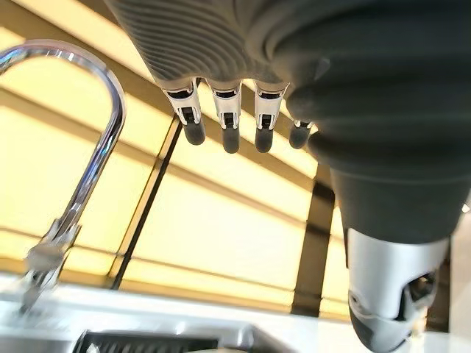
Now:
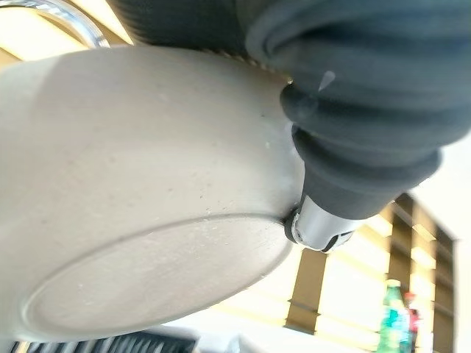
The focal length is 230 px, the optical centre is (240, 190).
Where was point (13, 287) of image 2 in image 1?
out of view
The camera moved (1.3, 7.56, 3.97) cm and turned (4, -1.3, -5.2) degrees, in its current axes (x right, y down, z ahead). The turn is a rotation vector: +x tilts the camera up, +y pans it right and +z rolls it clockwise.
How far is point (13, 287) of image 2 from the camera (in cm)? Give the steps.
Same point in image 1: out of view, so can't triangulate
Depth ~ 9.3 cm
